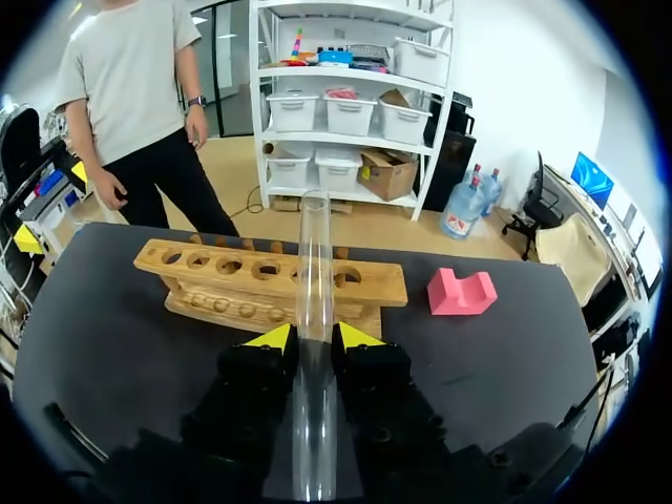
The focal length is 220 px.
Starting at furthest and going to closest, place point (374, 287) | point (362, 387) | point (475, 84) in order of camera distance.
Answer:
point (475, 84) > point (374, 287) > point (362, 387)

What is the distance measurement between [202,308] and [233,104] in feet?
11.080

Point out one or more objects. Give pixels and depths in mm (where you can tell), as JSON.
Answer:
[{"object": "pink block", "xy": [461, 293], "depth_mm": 222}, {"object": "wooden rack", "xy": [226, 293]}, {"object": "test tube", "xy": [312, 252]}]

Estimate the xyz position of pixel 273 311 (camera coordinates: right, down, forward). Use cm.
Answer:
(-4.8, 6.7, 21.3)

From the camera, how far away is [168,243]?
17.7 cm

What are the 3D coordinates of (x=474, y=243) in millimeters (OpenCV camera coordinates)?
(1187, -13, 1438)

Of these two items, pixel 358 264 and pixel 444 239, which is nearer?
pixel 358 264

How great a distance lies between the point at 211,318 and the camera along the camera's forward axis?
0.668 feet

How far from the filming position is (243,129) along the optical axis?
2.870 meters

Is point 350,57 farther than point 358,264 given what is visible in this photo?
Yes

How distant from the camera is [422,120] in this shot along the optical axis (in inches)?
41.04

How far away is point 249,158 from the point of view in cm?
229.1

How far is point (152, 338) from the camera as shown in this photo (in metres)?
0.182

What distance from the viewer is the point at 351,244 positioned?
1.382m

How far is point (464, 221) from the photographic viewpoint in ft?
4.384

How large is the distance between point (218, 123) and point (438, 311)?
3.615m

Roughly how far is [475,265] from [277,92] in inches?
59.71

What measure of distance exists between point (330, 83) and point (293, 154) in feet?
2.105
